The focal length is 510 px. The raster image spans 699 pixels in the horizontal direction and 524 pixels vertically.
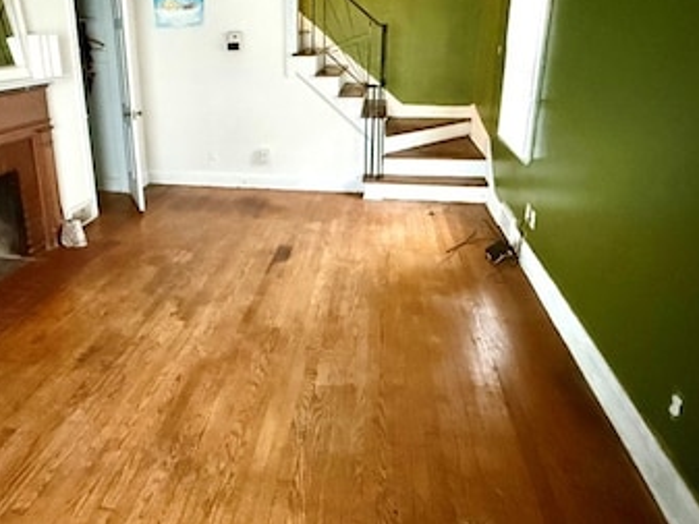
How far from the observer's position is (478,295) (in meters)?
3.41

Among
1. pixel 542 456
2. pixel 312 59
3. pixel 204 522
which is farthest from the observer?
pixel 312 59

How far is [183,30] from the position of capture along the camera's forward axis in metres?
4.61

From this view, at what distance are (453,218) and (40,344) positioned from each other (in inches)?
131

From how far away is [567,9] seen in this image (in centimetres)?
289

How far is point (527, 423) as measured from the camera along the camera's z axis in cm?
239

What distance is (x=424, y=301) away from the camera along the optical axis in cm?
327

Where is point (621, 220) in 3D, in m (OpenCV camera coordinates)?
(1.07, -0.20, 2.36)

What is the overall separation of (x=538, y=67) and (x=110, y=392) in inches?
121

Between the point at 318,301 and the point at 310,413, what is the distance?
968 mm

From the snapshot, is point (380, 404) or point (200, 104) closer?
point (380, 404)

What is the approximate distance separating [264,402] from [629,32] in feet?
7.16

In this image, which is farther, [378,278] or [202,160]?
[202,160]

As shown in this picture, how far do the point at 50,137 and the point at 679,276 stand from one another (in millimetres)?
3753

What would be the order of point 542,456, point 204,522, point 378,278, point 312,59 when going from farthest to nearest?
point 312,59 > point 378,278 > point 542,456 > point 204,522

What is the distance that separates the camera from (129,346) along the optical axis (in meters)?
2.60

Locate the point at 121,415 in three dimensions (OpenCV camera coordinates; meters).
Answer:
(-0.99, 0.65, 2.17)

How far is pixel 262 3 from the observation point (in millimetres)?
4489

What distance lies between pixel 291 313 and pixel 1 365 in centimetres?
154

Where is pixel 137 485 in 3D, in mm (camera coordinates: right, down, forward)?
(-778, 793, 1875)

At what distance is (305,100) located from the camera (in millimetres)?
4874

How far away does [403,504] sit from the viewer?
1955mm

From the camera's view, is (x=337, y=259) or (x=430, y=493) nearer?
(x=430, y=493)
